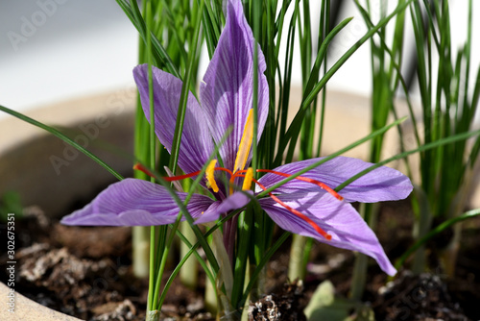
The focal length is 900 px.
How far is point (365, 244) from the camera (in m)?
0.193
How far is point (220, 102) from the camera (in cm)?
22.1
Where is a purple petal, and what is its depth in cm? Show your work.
Pixel: (134, 206)
Edge pixels: (63, 217), (211, 200)
Apparent size = sqrt((211 - 63)^2 + (217 - 200)^2) = 149 px
Real size: about 3.2 cm
Distance = focal length * real size / apparent size = 900 * 3.2 / 149 = 19.3 cm
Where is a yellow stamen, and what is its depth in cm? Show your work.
Pixel: (245, 143)
Edge pixels: (234, 172), (252, 110)
Apparent size = sqrt((252 - 234)^2 + (172 - 110)^2) = 65 px
Real size: about 1.6 cm
Distance = focal length * real size / apparent size = 900 * 1.6 / 65 = 22.2 cm
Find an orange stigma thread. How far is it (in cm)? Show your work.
Pixel: (303, 180)
Edge pixels: (239, 170), (343, 197)
Apparent size = sqrt((343 - 239)^2 + (197 - 170)^2) = 107 px
Real size: about 2.4 cm
Distance = focal length * real size / apparent size = 900 * 2.4 / 107 = 20.2 cm
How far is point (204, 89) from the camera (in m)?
0.218
